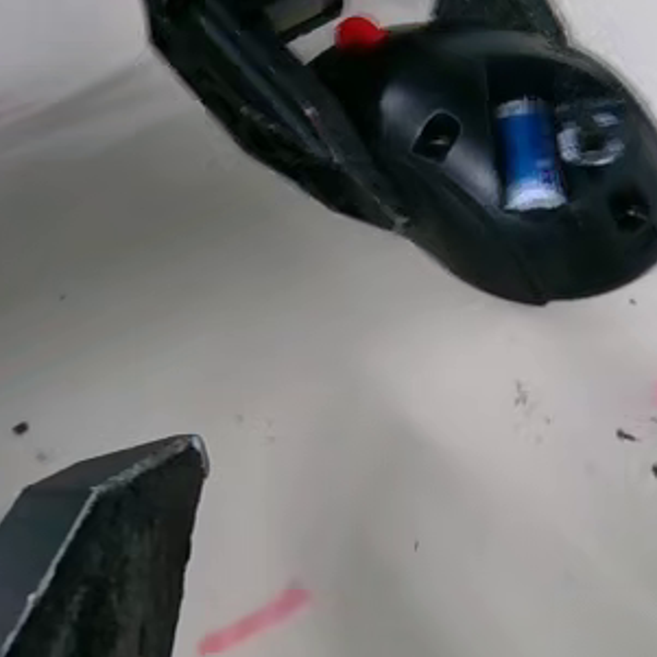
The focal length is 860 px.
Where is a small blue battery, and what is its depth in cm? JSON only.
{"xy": [527, 153], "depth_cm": 17.7}
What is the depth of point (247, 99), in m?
0.19
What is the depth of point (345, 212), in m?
0.20
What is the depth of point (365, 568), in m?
0.15
